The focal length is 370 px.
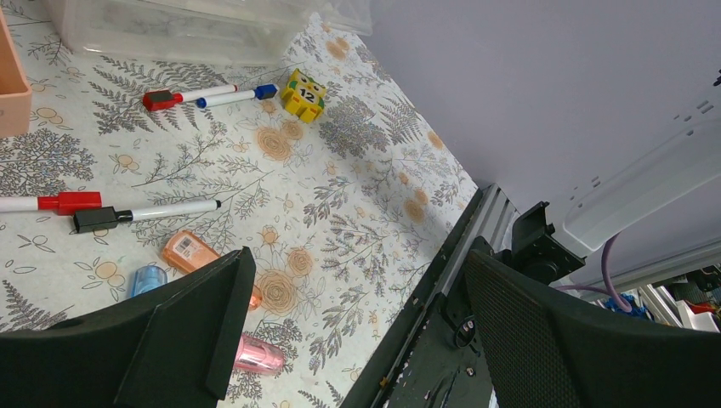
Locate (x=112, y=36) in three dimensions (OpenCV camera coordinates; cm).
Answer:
(-21.7, -14.9, 31.5)

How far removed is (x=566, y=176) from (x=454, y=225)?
0.970 ft

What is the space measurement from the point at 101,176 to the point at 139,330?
10.20 inches

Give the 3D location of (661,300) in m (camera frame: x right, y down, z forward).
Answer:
(0.908, 0.281, 1.095)

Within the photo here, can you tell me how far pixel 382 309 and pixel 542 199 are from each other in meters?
0.513

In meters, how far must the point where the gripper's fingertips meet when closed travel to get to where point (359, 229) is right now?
0.282

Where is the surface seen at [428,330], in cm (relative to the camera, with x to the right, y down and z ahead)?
(7.7, 14.1, 42.1)

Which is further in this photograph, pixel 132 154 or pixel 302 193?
pixel 302 193

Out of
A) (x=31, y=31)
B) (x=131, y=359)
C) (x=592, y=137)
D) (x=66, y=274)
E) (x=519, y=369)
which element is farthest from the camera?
(x=592, y=137)

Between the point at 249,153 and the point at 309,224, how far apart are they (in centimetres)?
9.8

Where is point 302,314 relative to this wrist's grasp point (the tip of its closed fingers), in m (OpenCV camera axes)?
(-0.052, 0.077, 0.179)

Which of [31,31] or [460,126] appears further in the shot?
[460,126]

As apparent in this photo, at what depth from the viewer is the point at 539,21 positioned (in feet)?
2.029

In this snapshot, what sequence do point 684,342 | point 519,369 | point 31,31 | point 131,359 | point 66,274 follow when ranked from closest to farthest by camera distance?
point 684,342 → point 131,359 → point 519,369 → point 66,274 → point 31,31

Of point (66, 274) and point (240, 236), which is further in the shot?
point (240, 236)

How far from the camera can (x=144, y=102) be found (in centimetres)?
32.6

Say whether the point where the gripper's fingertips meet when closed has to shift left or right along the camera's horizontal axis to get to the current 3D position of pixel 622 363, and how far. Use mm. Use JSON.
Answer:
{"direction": "right", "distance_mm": 44}

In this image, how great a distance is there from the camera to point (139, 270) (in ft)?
0.828

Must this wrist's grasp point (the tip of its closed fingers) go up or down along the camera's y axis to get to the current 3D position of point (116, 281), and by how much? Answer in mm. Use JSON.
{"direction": "down", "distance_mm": 32}

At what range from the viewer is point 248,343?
27.3cm

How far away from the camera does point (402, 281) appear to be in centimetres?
43.5

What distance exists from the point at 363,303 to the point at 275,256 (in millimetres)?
106

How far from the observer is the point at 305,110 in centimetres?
45.3

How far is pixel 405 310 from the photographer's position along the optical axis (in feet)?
1.376

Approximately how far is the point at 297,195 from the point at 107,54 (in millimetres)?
214

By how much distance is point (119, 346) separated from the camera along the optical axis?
0.067 meters

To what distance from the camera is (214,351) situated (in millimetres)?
110
